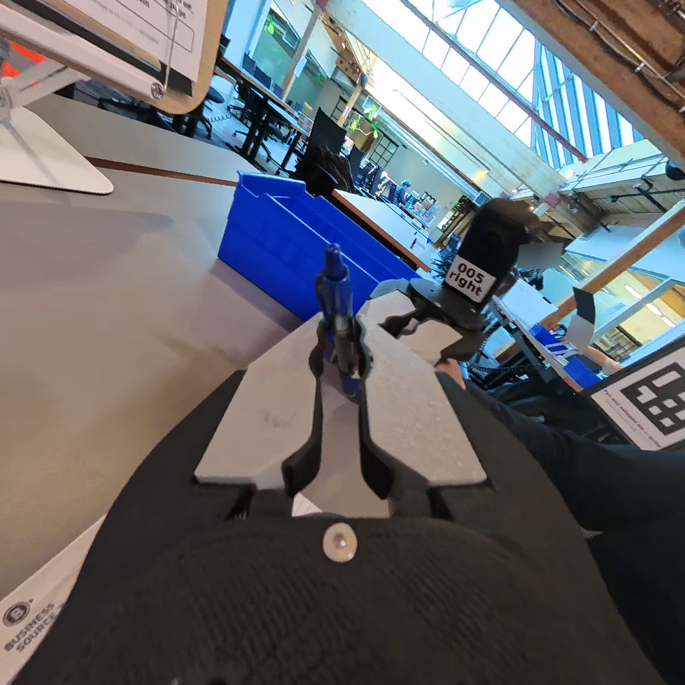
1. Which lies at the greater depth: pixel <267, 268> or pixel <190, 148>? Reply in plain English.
Farther: pixel <190, 148>
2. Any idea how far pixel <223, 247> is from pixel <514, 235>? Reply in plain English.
About 303 millimetres apart.
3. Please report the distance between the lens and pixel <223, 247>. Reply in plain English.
I'd estimate 345 millimetres.
